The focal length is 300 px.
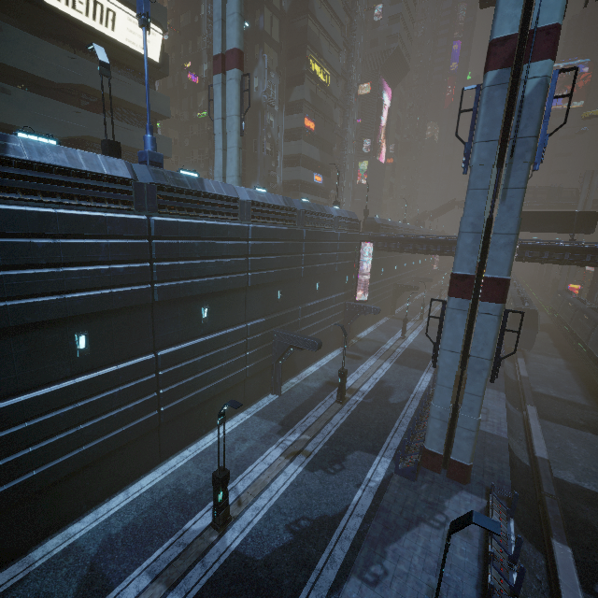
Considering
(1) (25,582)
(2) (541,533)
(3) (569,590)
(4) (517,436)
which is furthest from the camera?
(4) (517,436)

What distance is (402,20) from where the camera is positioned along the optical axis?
5344 centimetres

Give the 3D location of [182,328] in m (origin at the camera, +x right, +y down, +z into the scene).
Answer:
(-5.74, 1.45, 14.74)

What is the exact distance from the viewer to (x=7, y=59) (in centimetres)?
1614

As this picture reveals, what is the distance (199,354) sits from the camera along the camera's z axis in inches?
619

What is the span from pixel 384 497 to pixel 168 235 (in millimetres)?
15277

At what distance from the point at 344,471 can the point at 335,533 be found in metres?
3.35

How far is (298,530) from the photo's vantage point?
12.0 m

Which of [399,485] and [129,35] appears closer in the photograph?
[399,485]

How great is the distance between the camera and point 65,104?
18.5 metres

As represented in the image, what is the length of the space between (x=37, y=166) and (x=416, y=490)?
19716 millimetres

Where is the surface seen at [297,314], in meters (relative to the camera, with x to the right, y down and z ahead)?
(-0.11, 1.20, 23.30)

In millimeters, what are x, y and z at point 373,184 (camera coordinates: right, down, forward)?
(15419, -23758, 62062)

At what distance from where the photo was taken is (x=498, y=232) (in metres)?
12.3

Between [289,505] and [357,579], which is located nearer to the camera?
[357,579]

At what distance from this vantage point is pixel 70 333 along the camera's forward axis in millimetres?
10719

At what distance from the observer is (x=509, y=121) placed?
11938mm

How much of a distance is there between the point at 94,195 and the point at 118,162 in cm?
193

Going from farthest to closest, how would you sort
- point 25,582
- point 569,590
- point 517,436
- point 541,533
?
point 517,436, point 541,533, point 569,590, point 25,582

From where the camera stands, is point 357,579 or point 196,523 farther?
point 196,523

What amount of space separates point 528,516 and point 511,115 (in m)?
17.9

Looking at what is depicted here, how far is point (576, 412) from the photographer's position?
77.6 ft

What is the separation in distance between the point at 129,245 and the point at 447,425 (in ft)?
53.8
